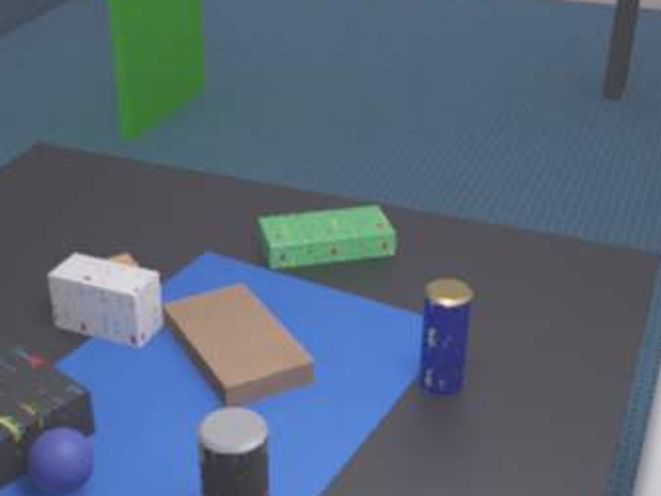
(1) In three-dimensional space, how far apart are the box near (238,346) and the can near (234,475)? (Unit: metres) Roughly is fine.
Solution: ~0.30 m
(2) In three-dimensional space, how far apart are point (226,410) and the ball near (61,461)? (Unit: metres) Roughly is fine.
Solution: ~0.18 m
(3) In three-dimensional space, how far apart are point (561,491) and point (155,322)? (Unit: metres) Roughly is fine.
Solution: ~0.54 m
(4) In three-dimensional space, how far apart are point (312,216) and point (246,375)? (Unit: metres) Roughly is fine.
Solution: ~0.40 m
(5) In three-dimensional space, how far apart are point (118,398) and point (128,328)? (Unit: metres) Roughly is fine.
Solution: ~0.11 m
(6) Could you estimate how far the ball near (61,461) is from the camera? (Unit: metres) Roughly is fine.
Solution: ~1.01 m
